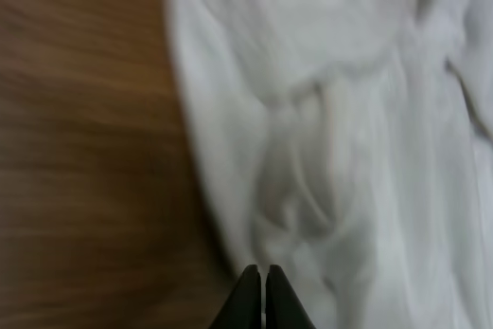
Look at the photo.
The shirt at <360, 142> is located 8.9 centimeters from the end effector's fingertips.
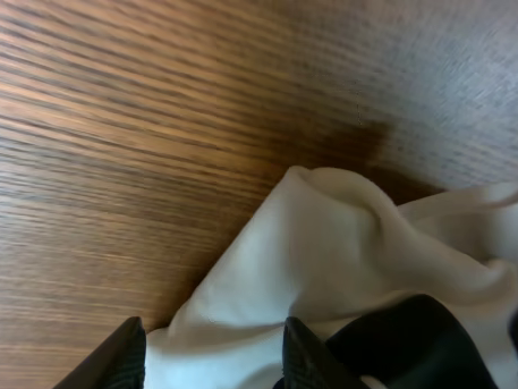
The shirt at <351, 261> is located 4.4 centimeters from the end effector's fingertips.
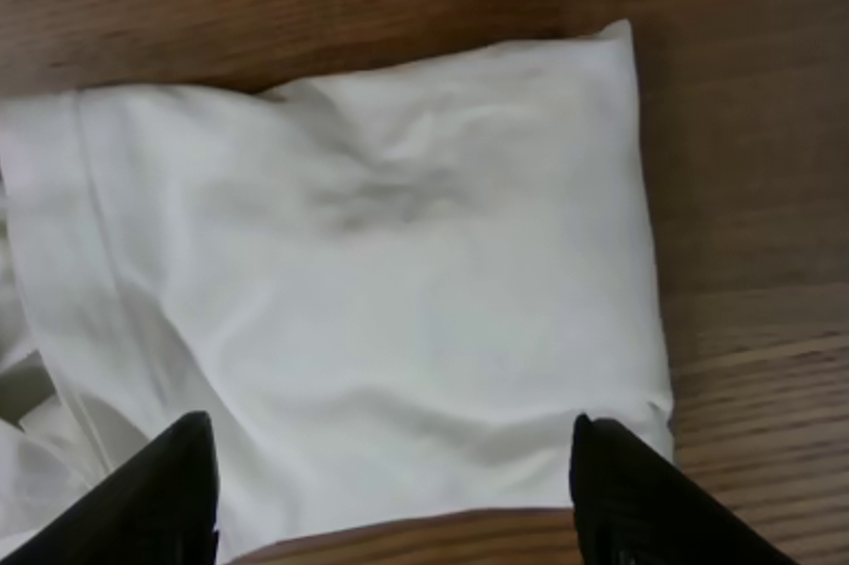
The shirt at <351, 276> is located 12.7 centimeters from the end effector's fingertips.
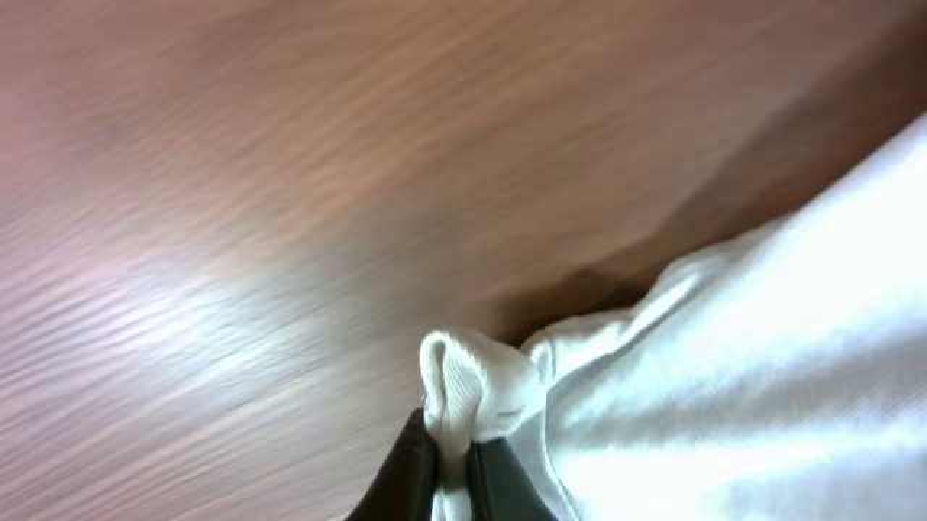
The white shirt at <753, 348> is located 6.3 centimeters from the end effector's fingertips.
